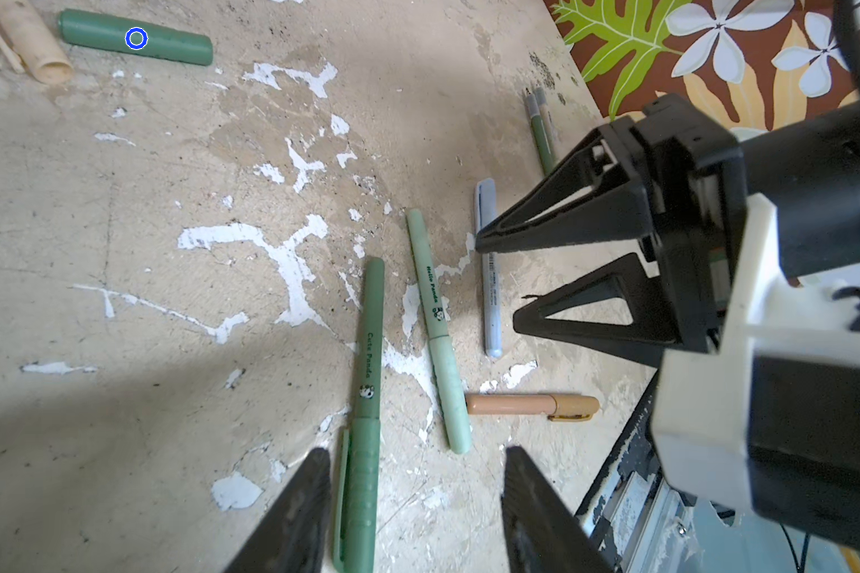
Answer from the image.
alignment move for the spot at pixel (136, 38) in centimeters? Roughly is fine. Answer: Approximately 13cm to the left and 9cm up.
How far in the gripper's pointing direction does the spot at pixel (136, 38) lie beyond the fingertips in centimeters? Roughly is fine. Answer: About 13cm along the axis.
